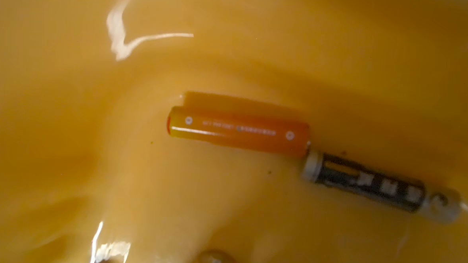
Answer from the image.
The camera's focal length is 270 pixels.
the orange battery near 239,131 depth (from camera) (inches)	3.2
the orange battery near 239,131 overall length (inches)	1.7
